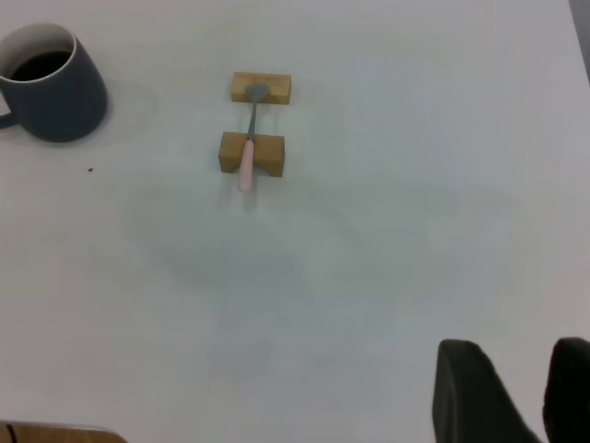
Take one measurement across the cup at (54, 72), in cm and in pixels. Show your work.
Actual size ~ 11.0 cm
Endpoints: (54, 24), (54, 142)
Apparent size = 142 - 24 = 118 px
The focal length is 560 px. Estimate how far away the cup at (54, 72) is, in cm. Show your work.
Depth = focal length * actual size / apparent size = 560 * 11.0 / 118 = 52.2 cm
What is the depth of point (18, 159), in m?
0.55
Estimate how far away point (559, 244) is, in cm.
51.9
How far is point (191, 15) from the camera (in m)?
0.66
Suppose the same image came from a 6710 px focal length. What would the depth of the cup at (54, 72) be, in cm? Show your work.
Depth = focal length * actual size / apparent size = 6710 * 11.0 / 118 = 625.5 cm
